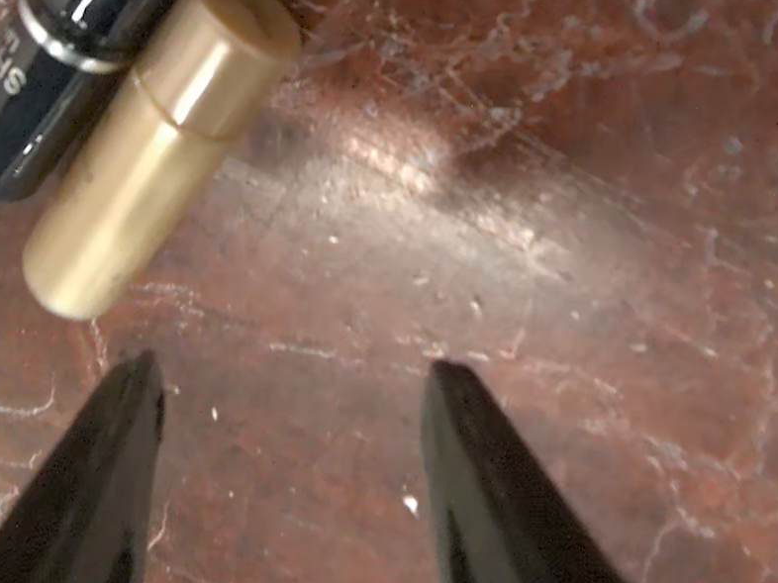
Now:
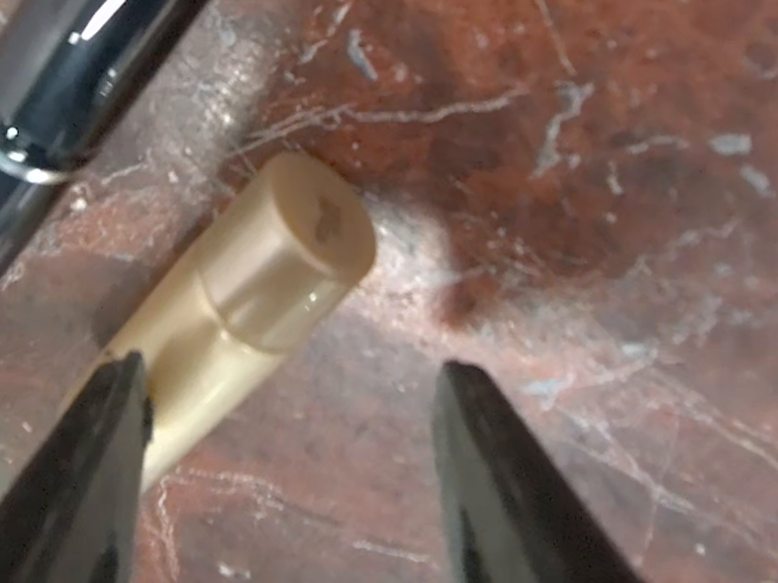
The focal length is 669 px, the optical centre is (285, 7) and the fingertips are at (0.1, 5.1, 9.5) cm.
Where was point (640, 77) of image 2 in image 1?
out of view
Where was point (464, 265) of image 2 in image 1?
[347, 42]
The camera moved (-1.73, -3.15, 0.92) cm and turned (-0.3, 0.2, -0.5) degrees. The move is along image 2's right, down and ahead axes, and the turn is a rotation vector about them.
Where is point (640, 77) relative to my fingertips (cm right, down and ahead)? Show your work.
In image 1: out of view, so can't triangulate
Estimated depth ≈ 8.6 cm
Right of the camera = (x - centre x) * depth / focal length = (640 - 285) * 8.6 / 669 = 4.6 cm
Down from the camera = (y - centre y) * depth / focal length = (77 - 7) * 8.6 / 669 = 0.9 cm
Offset = (right, down, depth) - fingertips = (4.6, 0.9, 8.6) - (0.1, 5.1, 9.5) = (4.5, -4.2, -0.9) cm
Between the fingers? no
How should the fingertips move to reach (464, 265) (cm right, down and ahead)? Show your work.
In image 1: (347, 42)
Lens distortion: small
Corrected for the turn = (347, 42) rotated by (0.3, -0.2, 0.5) degrees = (344, 39)
Shift in y = 39 - 265 = -226 px
Pixels from centre = 39 - 7 = 32 px
Depth = (focal length * move down - pixels from centre * move ahead) / shift = (669 * (-3.15) - 32 * 0.92) / (-226) = (-2107.35 - 29.44) / (-226) = -2136.79 / (-226) = 9.5 cm
Right of the camera ≈ 2.5 cm
Down from the camera ≈ 3.4 cm
Offset = (right, down, depth) - fingertips = (2.5, 3.4, 9.5) - (0.1, 5.1, 9.5) = (2.4, -1.7, 0.0) cm
Between the fingers? maybe
